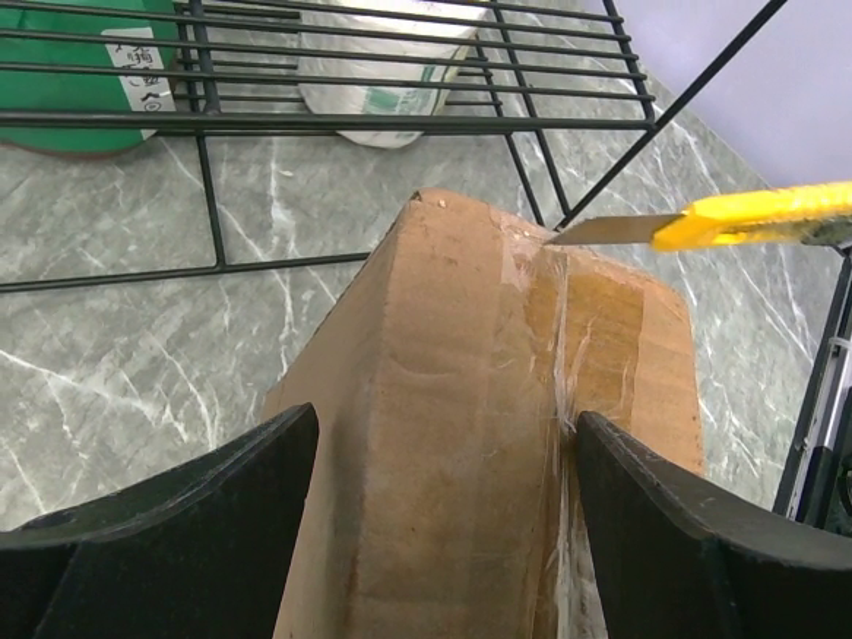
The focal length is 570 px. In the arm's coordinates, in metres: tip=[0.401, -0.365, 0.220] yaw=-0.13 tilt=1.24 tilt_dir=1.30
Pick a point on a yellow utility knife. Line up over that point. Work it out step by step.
Yellow utility knife: pixel (836, 212)
Spot straight below the gripper: (443, 422)
Gap right in the image ~ 0.092 m
Gap up in the image ~ 0.056 m
Image right, in the arm's axes = (cos(yaw), sin(yaw)) = (cos(-0.13), sin(-0.13)) = (0.992, -0.130)
Image up, in the arm's axes = (-sin(yaw), cos(yaw)) = (0.130, 0.992)
Move = gap right * image right + gap up * image up = 0.092 * (0.992, -0.130) + 0.056 * (0.130, 0.992) = (0.099, 0.044) m
Target = tip + move = (0.401, -0.365) + (0.099, 0.044) = (0.500, -0.321) m
Distance to move = sqrt(0.099**2 + 0.044**2) = 0.108 m
Lined up before the move (within 0.02 m)? 0.108 >= 0.02, so no
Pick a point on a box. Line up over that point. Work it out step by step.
Box: pixel (440, 584)
Spot straight below the gripper: (443, 422)
Gap right in the image ~ -0.006 m
Gap up in the image ~ -0.038 m
Image right, in the arm's axes = (cos(yaw), sin(yaw)) = (cos(-0.13), sin(-0.13)) = (0.992, -0.130)
Image up, in the arm's axes = (-sin(yaw), cos(yaw)) = (0.130, 0.992)
Move = gap right * image right + gap up * image up = -0.006 * (0.992, -0.130) + (-0.038) * (0.130, 0.992) = (-0.011, -0.037) m
Target = tip + move = (0.401, -0.365) + (-0.011, -0.037) = (0.390, -0.402) m
Distance to move = sqrt((-0.011)**2 + (-0.037)**2) = 0.039 m
Lined up before the move (within 0.02 m)? 0.039 >= 0.02, so no
